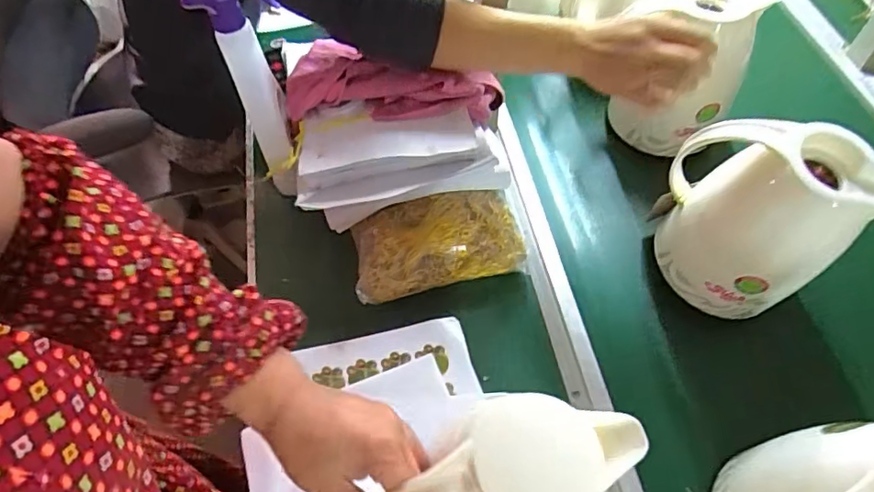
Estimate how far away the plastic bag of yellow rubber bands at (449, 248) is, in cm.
60.2
